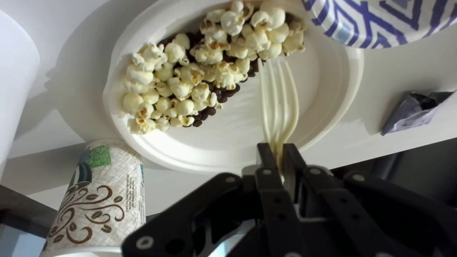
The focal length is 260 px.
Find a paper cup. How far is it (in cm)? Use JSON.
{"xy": [100, 200], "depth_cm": 21.9}
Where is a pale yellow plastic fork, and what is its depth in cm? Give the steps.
Pixel: (279, 107)
Edge pixels: (276, 58), (282, 147)
Size in the image = √((282 − 276)² + (147 − 58)²) = 89 px
Actual size ≈ 6.3 cm
Depth = focal length × actual size ÷ size in the image = 260 × 6.3 ÷ 89 = 18.4 cm
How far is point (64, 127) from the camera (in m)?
0.248
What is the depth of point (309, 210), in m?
0.119
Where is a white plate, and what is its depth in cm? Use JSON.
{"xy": [235, 136], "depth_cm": 29.5}
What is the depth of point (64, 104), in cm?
22.8
